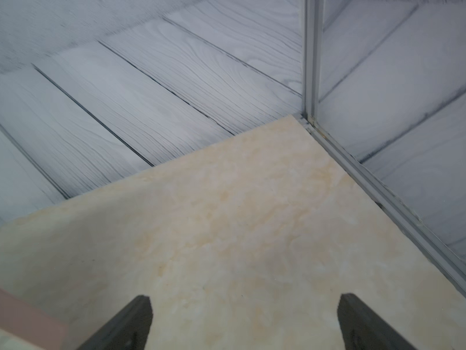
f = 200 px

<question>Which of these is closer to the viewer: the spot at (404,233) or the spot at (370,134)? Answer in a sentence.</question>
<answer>Comparing the spot at (404,233) and the spot at (370,134), the smaller distance from the camera belongs to the spot at (404,233).</answer>
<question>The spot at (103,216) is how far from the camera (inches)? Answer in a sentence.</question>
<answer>The range from the camera to the spot at (103,216) is 16.5 inches.</answer>
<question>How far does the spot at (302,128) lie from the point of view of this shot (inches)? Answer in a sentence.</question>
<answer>Seen from the camera, the spot at (302,128) lies at a depth of 17.3 inches.</answer>
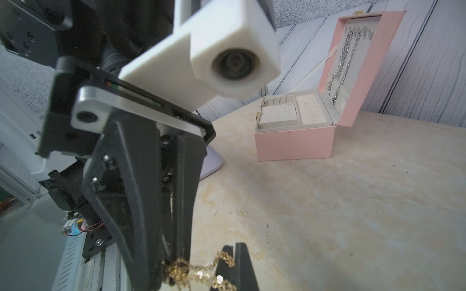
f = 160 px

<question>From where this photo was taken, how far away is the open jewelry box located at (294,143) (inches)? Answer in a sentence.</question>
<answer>The image puts the open jewelry box located at (294,143) at a depth of 14.5 inches.</answer>
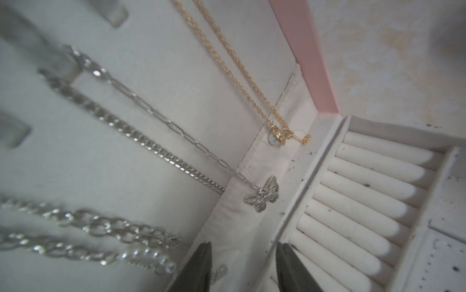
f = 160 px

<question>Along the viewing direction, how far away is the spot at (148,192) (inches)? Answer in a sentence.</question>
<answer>Along the camera's viewing axis, the spot at (148,192) is 2.9 inches out.</answer>
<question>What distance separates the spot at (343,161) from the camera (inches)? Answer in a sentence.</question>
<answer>The camera is separated from the spot at (343,161) by 5.2 inches.</answer>
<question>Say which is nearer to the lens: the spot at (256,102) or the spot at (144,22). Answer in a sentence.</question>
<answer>From the camera's viewpoint, the closer of the spot at (256,102) and the spot at (144,22) is the spot at (144,22).</answer>
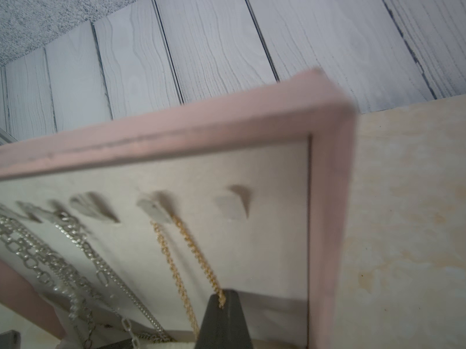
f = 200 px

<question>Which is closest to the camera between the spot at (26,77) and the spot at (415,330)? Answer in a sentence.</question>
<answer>In the depth comparison of the spot at (26,77) and the spot at (415,330), the closer one is the spot at (415,330).</answer>
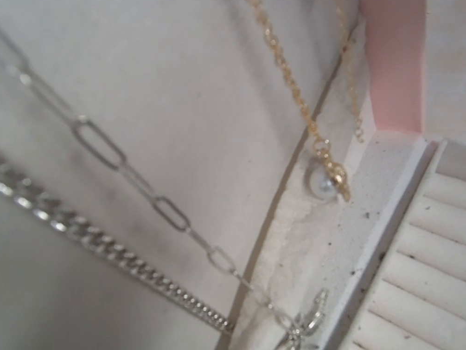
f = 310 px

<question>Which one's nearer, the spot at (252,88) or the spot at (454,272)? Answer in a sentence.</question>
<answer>Depth-wise, of the spot at (252,88) and the spot at (454,272), the nearer is the spot at (252,88).</answer>
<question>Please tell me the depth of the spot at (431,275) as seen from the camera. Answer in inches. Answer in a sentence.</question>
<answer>The spot at (431,275) lies at roughly 6.0 inches from the camera.</answer>
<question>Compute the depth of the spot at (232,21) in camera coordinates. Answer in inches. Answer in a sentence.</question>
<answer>The depth of the spot at (232,21) is 2.9 inches.</answer>
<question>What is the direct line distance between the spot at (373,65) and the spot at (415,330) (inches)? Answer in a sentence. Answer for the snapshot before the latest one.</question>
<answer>The direct distance between the spot at (373,65) and the spot at (415,330) works out to 11.9 inches.</answer>
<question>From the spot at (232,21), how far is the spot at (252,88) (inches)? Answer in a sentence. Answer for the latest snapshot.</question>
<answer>Taking depth into account, the spot at (232,21) and the spot at (252,88) are 0.7 inches apart.</answer>
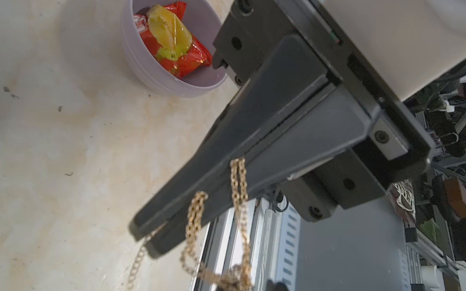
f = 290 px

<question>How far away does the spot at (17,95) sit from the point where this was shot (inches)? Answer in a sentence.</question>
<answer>The spot at (17,95) sits 8.8 inches from the camera.</answer>
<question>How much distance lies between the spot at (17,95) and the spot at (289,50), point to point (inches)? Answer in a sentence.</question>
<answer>Measured point to point, the spot at (17,95) and the spot at (289,50) are 8.7 inches apart.</answer>
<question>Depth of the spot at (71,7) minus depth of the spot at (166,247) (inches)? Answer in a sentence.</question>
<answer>Compared with the spot at (166,247), the spot at (71,7) is farther from the lens by 6.9 inches.</answer>
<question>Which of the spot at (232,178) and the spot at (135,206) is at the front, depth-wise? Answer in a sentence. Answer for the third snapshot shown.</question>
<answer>The nearer to the camera, of the spot at (232,178) and the spot at (135,206), is the spot at (135,206).</answer>
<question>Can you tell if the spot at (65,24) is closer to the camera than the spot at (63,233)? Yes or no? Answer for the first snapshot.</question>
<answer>Yes.</answer>
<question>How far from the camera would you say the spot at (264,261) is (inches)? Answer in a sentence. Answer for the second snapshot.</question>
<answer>The distance from the camera to the spot at (264,261) is 9.4 inches.</answer>
